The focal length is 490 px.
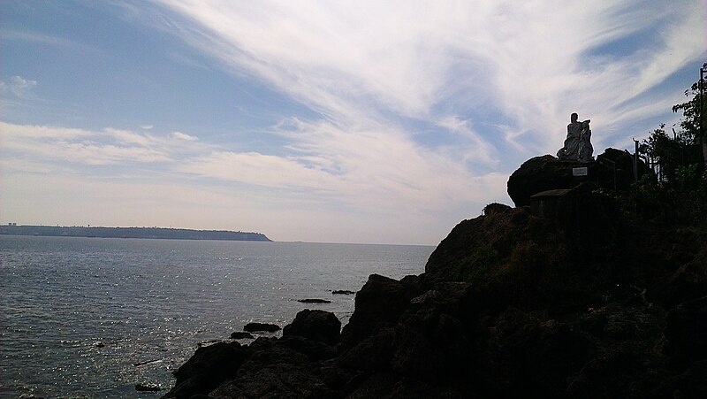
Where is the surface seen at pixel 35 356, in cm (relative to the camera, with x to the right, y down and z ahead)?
(-1562, 773, 2431)

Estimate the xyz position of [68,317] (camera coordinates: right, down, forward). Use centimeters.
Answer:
(-2105, 868, 3653)

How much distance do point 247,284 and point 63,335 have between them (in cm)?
3647

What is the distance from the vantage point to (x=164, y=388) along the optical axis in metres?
19.6

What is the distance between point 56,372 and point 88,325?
512 inches

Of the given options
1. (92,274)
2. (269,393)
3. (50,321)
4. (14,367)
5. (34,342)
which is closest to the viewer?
(269,393)

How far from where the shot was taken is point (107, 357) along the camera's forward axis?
2458cm

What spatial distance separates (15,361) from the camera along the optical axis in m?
23.5

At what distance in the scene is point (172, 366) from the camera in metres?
23.0

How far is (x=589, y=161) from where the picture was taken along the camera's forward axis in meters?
26.8

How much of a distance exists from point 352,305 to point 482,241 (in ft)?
79.4

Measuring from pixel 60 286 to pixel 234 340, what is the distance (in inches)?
1538

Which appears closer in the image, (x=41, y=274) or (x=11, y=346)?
(x=11, y=346)

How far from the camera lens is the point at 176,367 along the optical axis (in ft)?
74.6

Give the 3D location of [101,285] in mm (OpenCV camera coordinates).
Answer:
(-31139, 10580, 61031)

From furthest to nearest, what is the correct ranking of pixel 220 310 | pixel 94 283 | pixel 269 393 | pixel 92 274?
pixel 92 274 > pixel 94 283 > pixel 220 310 > pixel 269 393

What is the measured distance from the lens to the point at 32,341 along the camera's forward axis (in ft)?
90.5

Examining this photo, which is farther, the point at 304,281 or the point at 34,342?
the point at 304,281

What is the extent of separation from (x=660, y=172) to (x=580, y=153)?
4.01 m

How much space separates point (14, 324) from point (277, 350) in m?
25.1

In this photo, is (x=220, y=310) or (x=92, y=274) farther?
(x=92, y=274)

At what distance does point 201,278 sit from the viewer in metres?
75.7

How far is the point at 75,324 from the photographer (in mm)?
33750
